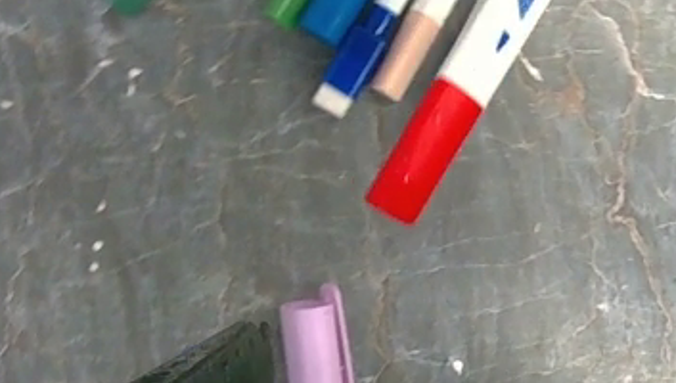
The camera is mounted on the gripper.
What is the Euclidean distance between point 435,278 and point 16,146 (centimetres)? Straight line: 15 cm.
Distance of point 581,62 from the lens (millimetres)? Roughly 294 mm from the viewpoint.
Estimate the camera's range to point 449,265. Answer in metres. 0.30 m, roughly.
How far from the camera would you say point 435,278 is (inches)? Roughly 12 in.
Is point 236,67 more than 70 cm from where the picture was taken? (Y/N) N.
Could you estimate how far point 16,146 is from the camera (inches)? 12 in from the camera.
